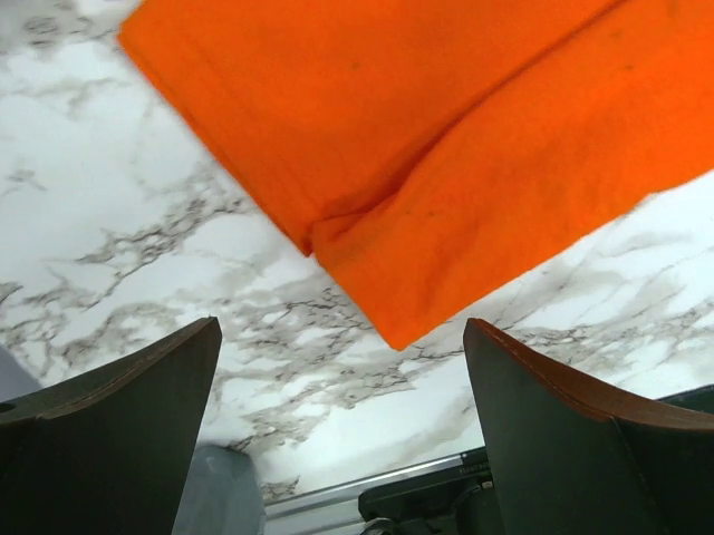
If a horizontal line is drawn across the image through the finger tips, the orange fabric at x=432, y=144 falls above it.
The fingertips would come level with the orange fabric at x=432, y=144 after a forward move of 10 cm.
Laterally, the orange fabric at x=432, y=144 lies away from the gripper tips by 4 cm right.
